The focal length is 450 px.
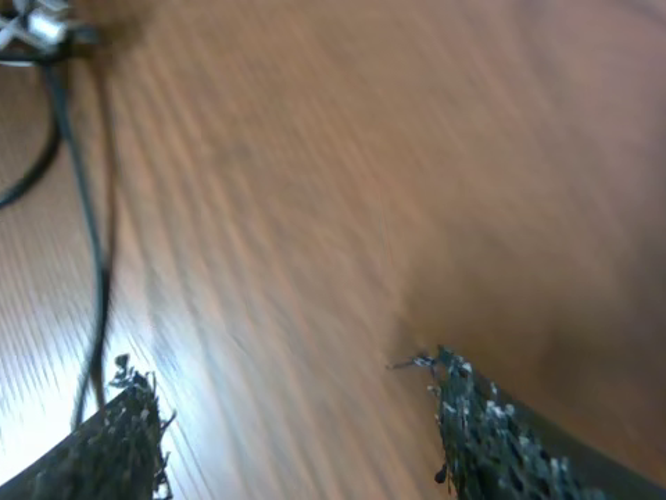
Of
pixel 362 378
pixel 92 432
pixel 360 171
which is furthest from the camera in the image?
pixel 360 171

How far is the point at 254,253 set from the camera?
0.200 m

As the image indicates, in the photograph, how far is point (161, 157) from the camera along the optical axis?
8.34 inches

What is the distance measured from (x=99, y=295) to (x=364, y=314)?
4.75 inches

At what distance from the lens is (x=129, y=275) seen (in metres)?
0.199

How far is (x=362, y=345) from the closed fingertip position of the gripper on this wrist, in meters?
0.099

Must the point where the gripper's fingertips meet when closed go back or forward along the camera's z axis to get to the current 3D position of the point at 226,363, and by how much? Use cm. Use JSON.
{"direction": "forward", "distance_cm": 9.5}

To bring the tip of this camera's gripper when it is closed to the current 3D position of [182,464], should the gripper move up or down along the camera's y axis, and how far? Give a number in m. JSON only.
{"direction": "down", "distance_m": 0.055}

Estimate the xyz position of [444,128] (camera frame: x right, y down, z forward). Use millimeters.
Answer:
(51, -56, 212)

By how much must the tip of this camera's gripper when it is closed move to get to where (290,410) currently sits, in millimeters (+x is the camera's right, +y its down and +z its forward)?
(-8, 32, 91)

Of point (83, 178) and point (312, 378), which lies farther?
point (83, 178)

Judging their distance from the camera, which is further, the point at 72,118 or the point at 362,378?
the point at 72,118

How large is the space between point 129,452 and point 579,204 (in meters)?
0.196

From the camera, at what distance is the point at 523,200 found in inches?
8.02

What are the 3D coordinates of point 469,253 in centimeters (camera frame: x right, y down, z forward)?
(5.8, 0.1, 19.9)

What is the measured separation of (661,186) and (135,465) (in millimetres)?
224

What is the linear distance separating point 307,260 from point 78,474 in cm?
14.3

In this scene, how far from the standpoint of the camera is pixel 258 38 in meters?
0.225

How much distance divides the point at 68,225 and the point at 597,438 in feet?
0.799

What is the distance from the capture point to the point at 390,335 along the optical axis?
192mm

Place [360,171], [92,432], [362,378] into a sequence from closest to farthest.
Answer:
[92,432]
[362,378]
[360,171]

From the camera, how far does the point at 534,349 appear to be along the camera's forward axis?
0.190 metres

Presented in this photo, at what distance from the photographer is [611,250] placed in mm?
198

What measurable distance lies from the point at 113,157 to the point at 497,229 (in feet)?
0.600

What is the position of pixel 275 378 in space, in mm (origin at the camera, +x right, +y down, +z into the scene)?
(-24, 54, 188)

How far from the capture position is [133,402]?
82 mm

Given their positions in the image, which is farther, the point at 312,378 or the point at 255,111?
the point at 255,111
